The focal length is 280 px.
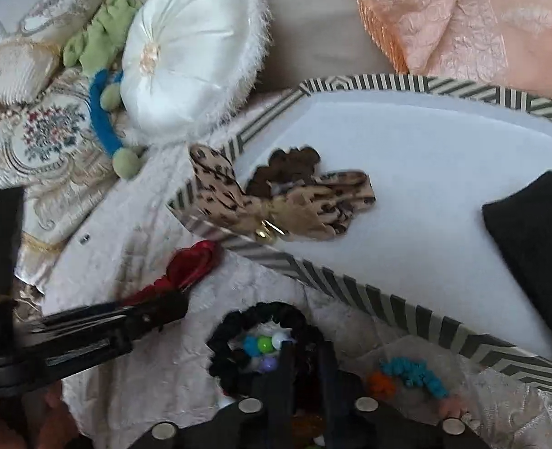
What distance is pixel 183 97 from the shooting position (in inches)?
15.92

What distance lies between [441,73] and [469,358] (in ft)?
1.153

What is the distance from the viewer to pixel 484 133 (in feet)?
0.604

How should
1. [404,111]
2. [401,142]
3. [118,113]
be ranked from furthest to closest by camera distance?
[118,113]
[404,111]
[401,142]

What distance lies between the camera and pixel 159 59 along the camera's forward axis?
40.9 centimetres

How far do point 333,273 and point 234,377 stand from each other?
0.231 ft

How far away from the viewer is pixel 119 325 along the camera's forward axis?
0.122 meters

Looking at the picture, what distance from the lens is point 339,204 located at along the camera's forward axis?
0.555 feet

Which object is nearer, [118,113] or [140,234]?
[140,234]

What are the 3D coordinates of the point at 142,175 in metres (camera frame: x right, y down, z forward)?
(-0.245, -0.099, 0.476)

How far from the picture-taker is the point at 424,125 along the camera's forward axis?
22.0 cm

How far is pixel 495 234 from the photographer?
11.9cm

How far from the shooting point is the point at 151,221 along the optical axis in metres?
0.314

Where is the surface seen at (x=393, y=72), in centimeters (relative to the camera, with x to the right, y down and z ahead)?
(17.0, -24.4, 36.3)

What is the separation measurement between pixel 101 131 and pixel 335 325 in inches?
25.22

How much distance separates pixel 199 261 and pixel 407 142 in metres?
0.191

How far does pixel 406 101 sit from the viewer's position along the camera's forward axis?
0.252 m

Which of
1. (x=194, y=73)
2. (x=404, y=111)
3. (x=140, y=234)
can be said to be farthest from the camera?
(x=194, y=73)

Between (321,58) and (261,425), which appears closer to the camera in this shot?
(261,425)

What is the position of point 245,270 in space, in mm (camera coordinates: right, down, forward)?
(-21, 32, 191)

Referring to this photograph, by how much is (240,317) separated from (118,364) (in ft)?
0.422

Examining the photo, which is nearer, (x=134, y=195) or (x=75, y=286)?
(x=75, y=286)

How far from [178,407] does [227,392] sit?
0.046 m
